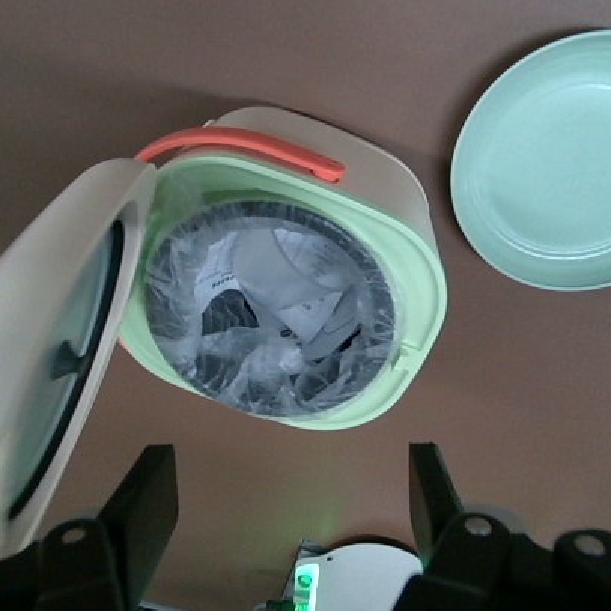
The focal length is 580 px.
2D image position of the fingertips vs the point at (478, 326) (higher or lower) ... lower
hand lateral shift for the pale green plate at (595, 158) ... right 20.6 cm
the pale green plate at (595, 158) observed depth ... 43.6 cm
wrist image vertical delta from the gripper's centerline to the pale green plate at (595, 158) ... up 8.7 cm
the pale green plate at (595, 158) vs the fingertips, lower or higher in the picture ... higher
